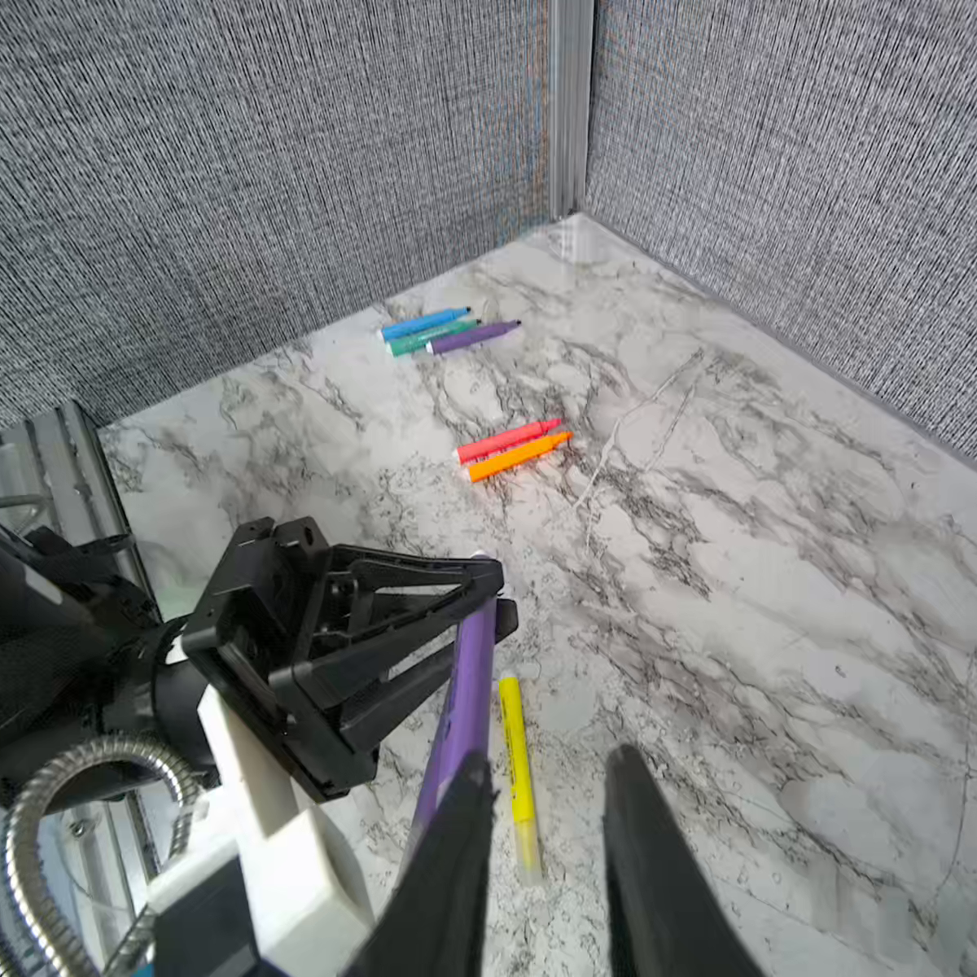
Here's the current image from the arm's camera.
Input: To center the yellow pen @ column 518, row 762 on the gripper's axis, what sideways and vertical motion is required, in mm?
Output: 28 millimetres left / 260 millimetres down
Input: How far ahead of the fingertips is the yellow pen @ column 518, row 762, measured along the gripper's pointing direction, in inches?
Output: 8.0 inches
